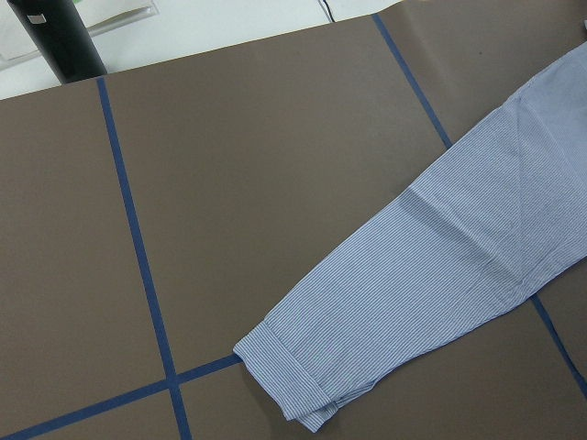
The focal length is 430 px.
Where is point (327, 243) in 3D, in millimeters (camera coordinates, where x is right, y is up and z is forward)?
(39, -24, 493)

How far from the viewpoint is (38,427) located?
40.6 centimetres

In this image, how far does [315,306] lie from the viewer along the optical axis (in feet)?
1.507

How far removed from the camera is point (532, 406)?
43.6 cm

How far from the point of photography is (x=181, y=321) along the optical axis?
45.1 cm

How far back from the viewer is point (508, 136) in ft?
1.837

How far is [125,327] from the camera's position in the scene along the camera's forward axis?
1.459ft

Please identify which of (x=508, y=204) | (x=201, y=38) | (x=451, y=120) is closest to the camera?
(x=508, y=204)

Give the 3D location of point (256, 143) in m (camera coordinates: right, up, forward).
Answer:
(-0.047, 0.100, 0.537)

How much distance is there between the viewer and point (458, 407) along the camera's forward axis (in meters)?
0.432

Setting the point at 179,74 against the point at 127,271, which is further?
the point at 179,74

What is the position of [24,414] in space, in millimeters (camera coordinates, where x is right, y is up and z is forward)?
(-260, -186, 409)

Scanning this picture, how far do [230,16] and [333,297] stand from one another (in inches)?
20.59

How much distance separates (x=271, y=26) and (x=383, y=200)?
0.393 metres

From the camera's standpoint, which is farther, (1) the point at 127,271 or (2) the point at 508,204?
(2) the point at 508,204

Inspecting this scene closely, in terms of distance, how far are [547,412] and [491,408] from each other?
5.9 centimetres

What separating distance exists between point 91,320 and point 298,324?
0.217 meters

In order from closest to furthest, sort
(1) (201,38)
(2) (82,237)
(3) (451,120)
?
(2) (82,237), (3) (451,120), (1) (201,38)

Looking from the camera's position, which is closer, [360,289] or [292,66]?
[360,289]

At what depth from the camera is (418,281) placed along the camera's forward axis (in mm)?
481

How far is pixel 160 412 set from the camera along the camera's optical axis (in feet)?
1.367

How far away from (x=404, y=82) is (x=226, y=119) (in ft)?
0.822

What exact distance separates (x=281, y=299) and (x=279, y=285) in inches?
0.61
